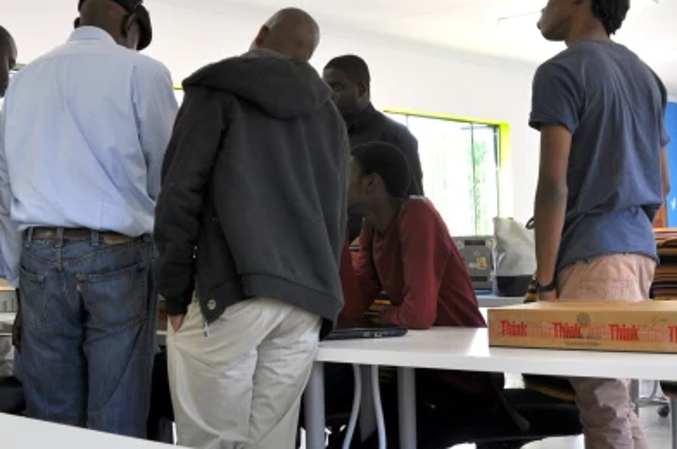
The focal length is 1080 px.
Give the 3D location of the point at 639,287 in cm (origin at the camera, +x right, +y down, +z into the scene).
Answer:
(67, 14, 239)

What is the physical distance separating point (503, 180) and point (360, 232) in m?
7.48

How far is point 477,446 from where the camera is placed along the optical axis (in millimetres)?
3100

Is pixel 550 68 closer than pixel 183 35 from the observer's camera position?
Yes

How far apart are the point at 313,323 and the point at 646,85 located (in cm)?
96

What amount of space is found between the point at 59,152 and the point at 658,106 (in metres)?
1.39

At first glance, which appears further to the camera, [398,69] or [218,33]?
[398,69]

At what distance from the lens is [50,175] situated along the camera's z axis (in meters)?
2.43

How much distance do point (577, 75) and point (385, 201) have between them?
2.19ft

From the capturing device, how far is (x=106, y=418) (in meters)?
2.40

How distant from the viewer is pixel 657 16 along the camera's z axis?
8.21 meters

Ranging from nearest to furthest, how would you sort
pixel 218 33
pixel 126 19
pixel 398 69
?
pixel 126 19
pixel 218 33
pixel 398 69

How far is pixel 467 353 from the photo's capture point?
2.11m

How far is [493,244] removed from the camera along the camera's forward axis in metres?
4.93

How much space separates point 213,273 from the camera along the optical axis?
2.23 meters

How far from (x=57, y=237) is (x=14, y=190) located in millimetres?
164

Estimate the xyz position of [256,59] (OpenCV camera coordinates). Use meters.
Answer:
(-0.17, -0.35, 2.27)

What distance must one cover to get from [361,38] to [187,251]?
6.93m

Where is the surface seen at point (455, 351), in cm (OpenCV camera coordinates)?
(23, 25, 216)

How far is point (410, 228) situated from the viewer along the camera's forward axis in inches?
107

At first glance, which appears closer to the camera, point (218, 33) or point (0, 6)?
point (0, 6)

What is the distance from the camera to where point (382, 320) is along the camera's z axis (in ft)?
9.15

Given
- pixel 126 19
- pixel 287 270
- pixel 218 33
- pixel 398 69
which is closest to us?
pixel 287 270
